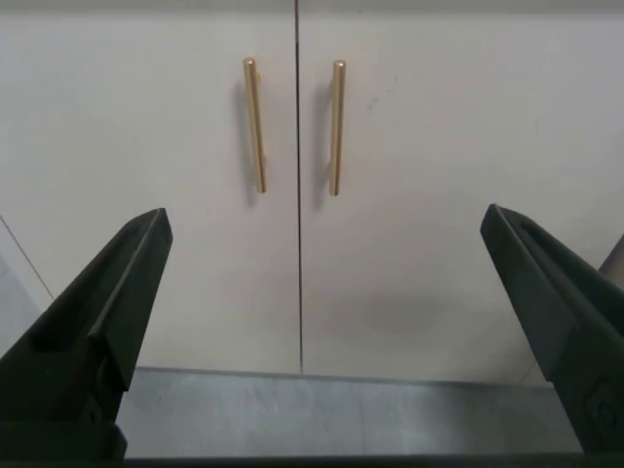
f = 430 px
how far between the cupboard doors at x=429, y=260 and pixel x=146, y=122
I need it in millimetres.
364 mm
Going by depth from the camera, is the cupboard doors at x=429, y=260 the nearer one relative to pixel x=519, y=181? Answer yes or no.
no
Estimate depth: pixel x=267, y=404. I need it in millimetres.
814 mm
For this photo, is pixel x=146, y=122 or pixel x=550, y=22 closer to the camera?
pixel x=550, y=22
